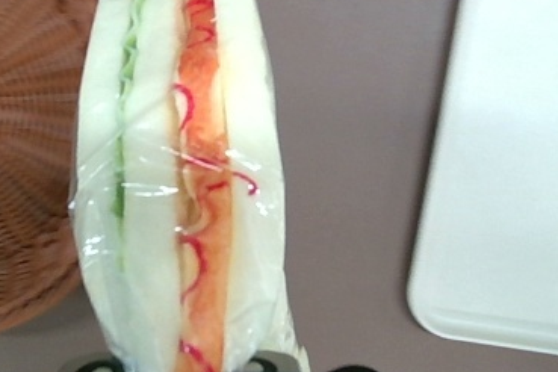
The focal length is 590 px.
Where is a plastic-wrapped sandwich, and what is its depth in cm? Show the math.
Position in the image: (177, 198)
Opposite edges: (73, 201), (282, 176)
Size in the image = sqrt((282 - 73)^2 + (201 - 176)^2) = 210 px
Physical size ≈ 4.8 cm
Distance from the camera = focal length * physical size / size in the image = 590 * 4.8 / 210 = 13.5 cm
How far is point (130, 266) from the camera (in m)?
0.123
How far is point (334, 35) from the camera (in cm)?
40.4
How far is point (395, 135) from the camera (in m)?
0.411
